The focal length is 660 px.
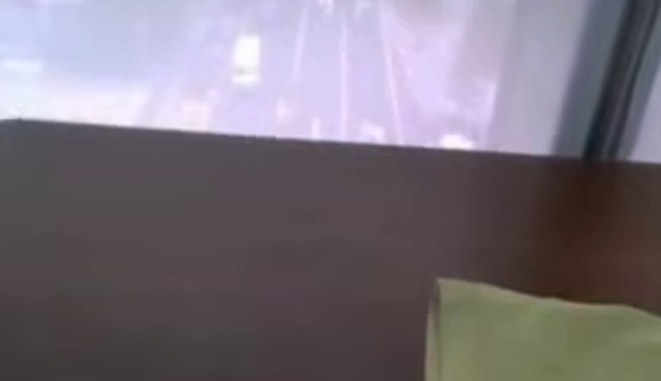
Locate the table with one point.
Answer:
(98, 318)

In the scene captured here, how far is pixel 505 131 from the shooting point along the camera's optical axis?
796 mm

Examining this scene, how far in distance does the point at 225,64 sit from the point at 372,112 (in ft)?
0.566

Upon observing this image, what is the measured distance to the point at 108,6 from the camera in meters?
0.748

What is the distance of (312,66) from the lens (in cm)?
77.1

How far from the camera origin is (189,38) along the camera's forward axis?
76.1 centimetres

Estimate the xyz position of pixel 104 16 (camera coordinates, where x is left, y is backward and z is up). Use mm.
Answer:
(233, -752, 180)

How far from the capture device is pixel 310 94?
0.785 metres

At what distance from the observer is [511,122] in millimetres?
790

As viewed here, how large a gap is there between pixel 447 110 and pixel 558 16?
6.54 inches

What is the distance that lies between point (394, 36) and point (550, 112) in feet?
0.697

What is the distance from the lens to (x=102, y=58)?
771 millimetres

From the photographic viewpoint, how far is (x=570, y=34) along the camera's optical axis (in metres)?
0.742

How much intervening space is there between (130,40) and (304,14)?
189mm

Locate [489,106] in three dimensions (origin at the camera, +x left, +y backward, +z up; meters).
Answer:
(-0.194, -0.785, 0.102)
